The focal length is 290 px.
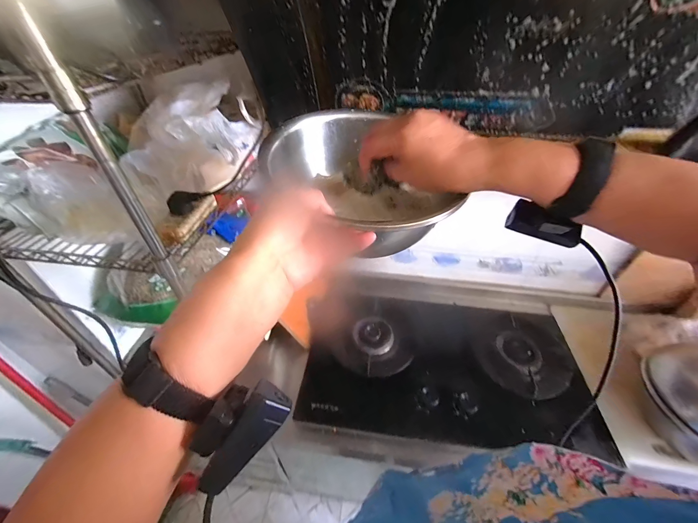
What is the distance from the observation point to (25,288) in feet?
1.70

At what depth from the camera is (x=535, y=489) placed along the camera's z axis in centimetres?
25.5

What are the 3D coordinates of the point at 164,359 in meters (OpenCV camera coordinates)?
(-0.118, 0.063, 0.188)

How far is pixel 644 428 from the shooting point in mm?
674

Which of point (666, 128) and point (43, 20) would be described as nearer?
point (43, 20)

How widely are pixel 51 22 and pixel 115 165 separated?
0.441 feet

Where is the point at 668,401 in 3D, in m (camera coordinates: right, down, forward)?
(0.691, 0.303, 0.634)

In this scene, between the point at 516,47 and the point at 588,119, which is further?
the point at 588,119

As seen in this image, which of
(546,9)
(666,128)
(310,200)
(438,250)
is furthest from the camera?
(438,250)

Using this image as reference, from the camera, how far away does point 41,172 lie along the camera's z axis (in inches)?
16.19

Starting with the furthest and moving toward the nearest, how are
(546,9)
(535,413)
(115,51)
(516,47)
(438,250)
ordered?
1. (438,250)
2. (535,413)
3. (516,47)
4. (546,9)
5. (115,51)

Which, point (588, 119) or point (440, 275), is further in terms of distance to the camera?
point (440, 275)

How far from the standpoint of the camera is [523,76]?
0.46 metres

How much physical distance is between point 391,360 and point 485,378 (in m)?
0.24

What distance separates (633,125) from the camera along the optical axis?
20.06 inches

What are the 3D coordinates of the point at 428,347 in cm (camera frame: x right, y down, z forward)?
(22.4, 24.1, 82.2)

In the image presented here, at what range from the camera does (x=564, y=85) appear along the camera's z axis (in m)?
0.47

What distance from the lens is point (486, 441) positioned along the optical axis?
678 mm

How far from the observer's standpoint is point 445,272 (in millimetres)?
986

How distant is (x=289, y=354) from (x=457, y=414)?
0.54 meters

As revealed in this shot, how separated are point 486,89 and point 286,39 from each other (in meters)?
0.33

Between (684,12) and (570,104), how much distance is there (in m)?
0.15

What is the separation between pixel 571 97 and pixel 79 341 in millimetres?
1062
